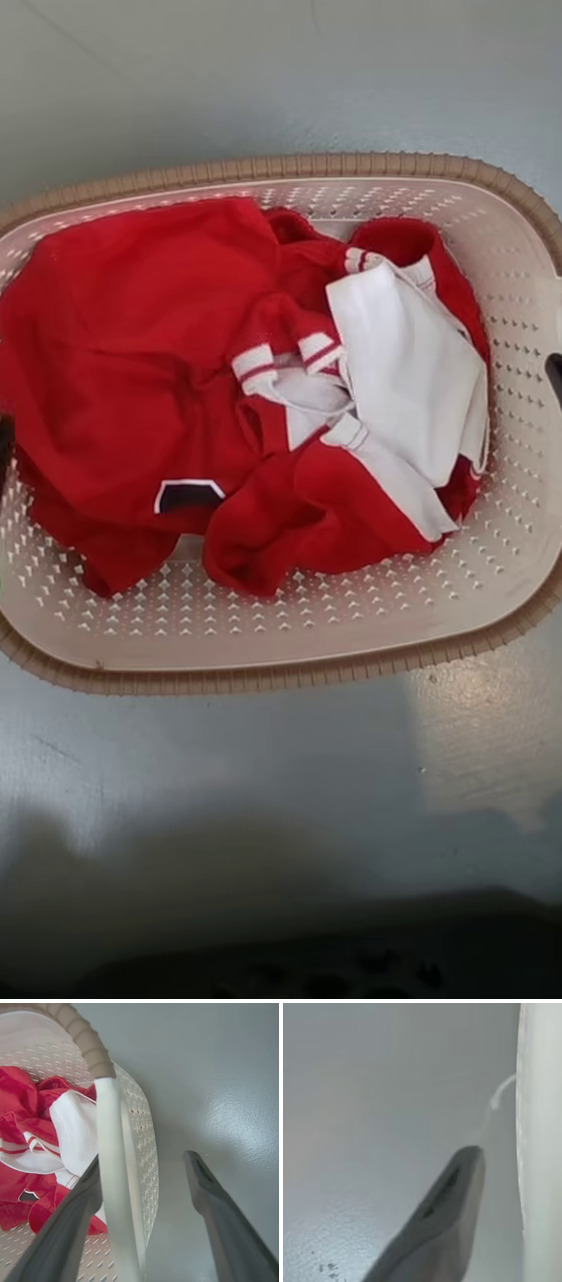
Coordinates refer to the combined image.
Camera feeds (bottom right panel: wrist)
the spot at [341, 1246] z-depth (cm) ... 24.9
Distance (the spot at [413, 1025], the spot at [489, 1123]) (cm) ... 6.1
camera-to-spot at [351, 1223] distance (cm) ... 24.5
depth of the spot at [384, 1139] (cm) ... 23.4
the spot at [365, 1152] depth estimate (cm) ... 23.5
